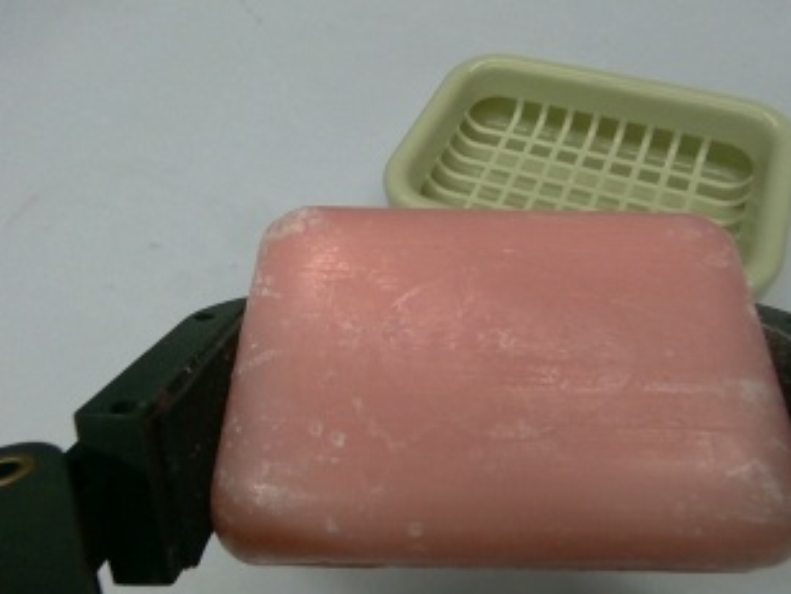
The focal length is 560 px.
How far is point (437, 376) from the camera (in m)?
0.072
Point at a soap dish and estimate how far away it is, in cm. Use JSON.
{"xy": [540, 135], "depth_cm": 21.5}
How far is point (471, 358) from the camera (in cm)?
7.3
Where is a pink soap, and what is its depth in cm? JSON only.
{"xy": [507, 407], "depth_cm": 7.0}
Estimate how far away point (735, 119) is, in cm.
18.6
